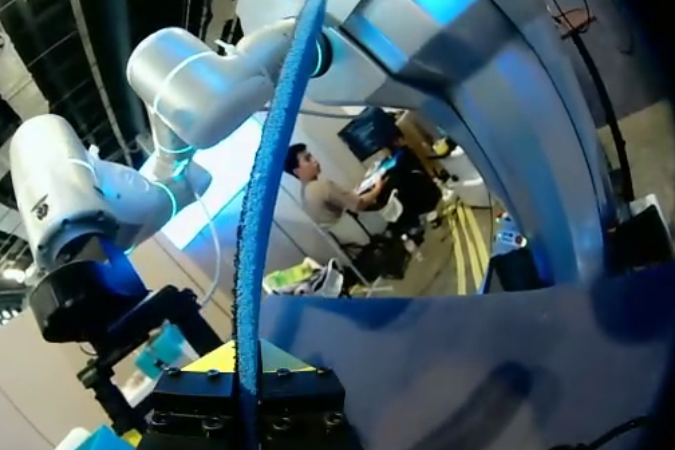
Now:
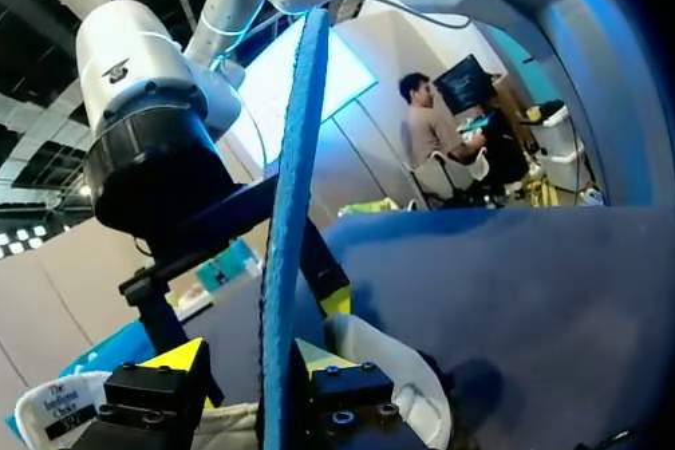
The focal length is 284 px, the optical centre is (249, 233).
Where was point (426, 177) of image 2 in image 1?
[341, 231]
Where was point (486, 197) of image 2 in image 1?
[404, 235]
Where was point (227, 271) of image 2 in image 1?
[164, 357]
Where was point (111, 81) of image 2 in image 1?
moved
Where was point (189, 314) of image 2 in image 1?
[135, 400]
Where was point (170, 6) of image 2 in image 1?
[83, 73]
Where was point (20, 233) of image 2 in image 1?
out of view
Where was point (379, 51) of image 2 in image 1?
hidden
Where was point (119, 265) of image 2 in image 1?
[56, 356]
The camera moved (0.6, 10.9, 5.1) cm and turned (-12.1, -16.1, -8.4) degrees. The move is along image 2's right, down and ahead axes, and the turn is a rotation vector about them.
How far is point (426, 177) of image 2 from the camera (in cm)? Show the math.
In image 1: (341, 231)
Lens distortion: too large to triangulate
Depth by eye: about 160.1 cm
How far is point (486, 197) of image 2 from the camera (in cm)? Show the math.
In image 1: (404, 235)
Lens distortion: too large to triangulate
Depth by eye: about 134.9 cm
